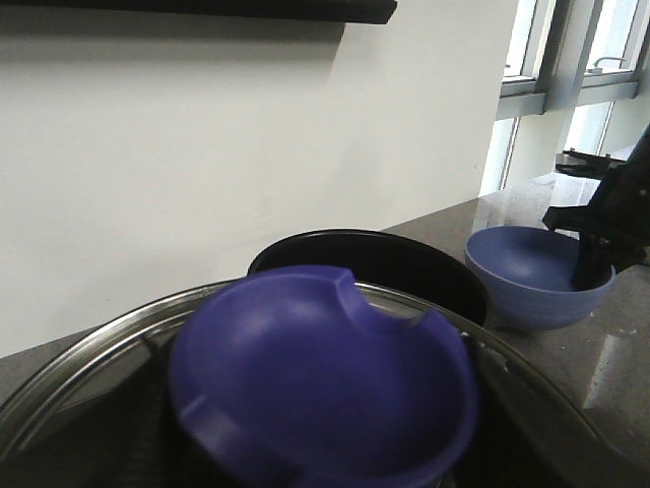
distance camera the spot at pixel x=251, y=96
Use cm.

52.6 cm

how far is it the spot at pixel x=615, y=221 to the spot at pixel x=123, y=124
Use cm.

47.2 cm

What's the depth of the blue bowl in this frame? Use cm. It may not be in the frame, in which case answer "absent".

58.5 cm

